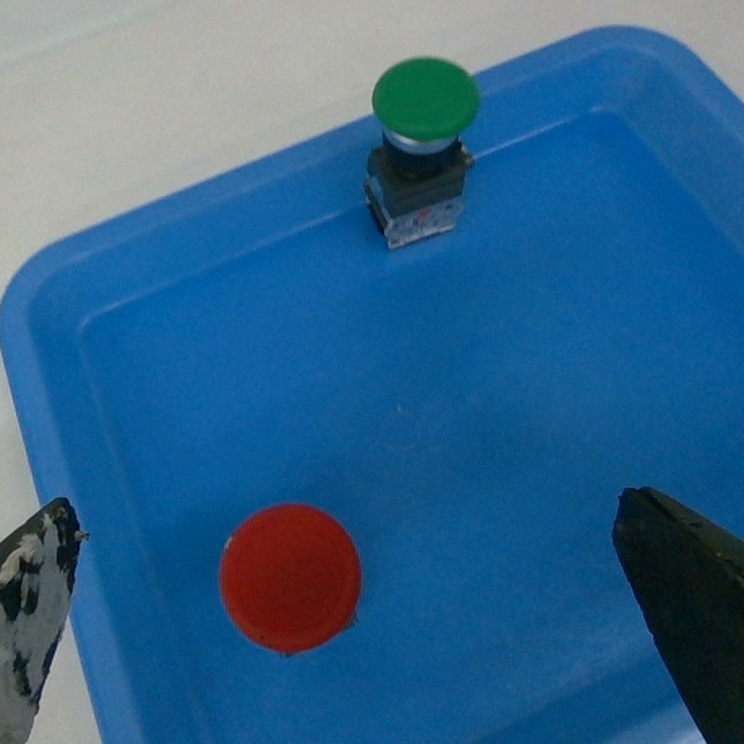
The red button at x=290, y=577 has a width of 4 cm.
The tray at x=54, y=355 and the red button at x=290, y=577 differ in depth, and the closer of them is the red button.
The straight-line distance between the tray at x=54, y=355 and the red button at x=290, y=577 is 15 cm.
